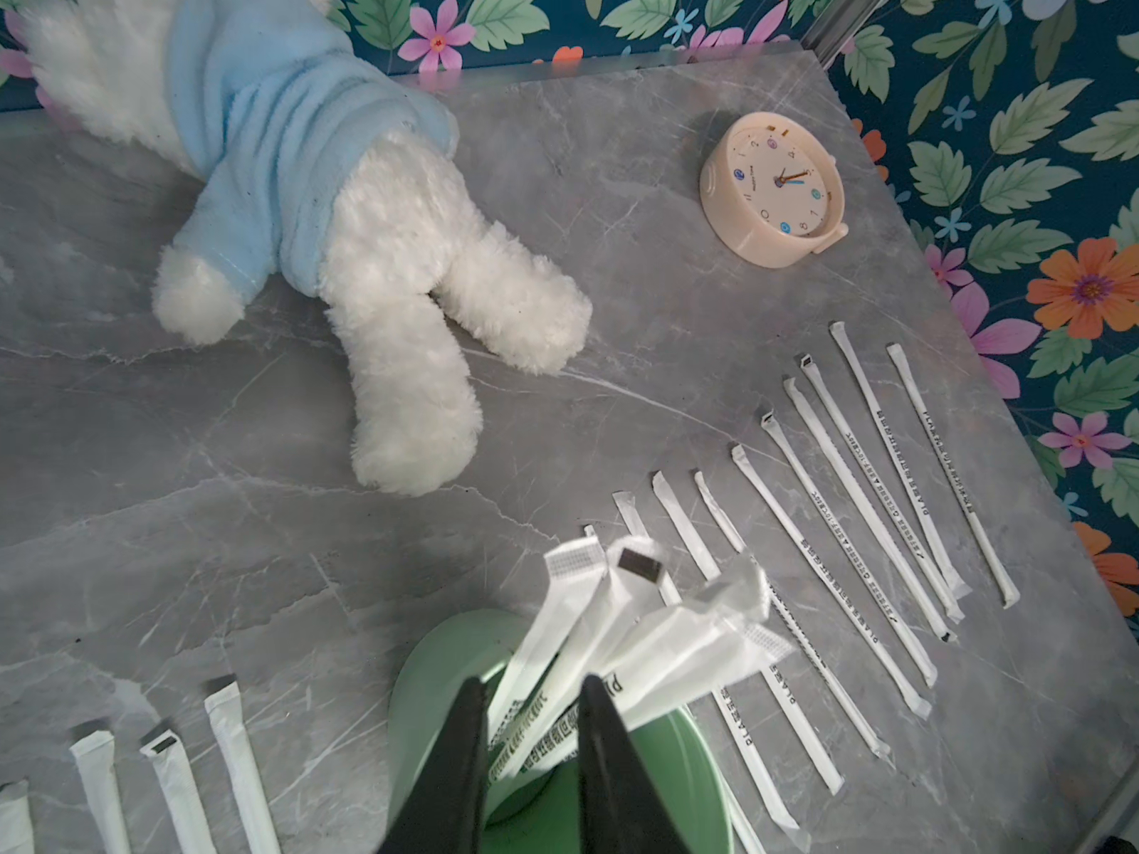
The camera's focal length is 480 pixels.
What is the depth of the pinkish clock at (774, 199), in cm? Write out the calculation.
True size ≈ 12.8 cm
Edge pixels: (739, 118), (800, 259)
Size in the image = √((800 − 739)² + (259 − 118)²) = 154 px
Depth = focal length × true size ÷ size in the image = 480 × 12.8 ÷ 154 = 39.9 cm
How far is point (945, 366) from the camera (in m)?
0.471
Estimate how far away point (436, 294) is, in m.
0.293
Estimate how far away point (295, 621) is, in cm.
26.3
